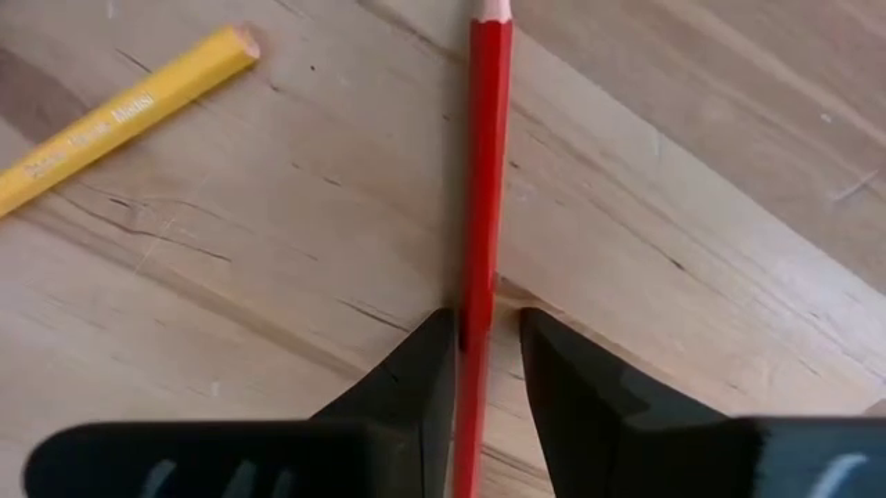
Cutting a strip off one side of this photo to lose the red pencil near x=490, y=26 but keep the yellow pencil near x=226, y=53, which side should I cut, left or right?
right
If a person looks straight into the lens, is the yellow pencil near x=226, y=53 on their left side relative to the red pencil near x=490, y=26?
no
